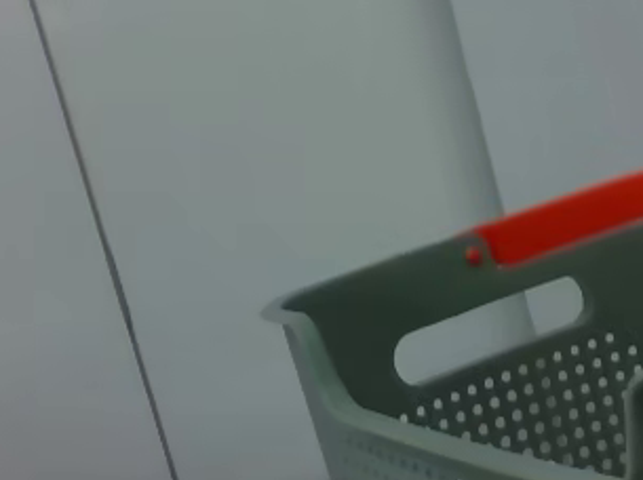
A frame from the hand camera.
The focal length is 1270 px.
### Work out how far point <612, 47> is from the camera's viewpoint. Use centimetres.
It's roughly 75.7cm from the lens.

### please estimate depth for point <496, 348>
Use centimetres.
Its depth is about 100.1cm.

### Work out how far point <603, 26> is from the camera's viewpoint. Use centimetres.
Estimated at 75.9cm.

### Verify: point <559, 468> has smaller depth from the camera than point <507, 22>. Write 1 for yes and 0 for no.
1

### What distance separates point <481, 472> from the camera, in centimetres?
Around 39.9cm.

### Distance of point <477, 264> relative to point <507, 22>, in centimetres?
Around 28.6cm.

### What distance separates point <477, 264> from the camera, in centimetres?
It's roughly 63.1cm from the lens.

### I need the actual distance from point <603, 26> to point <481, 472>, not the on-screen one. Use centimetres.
~42.8cm

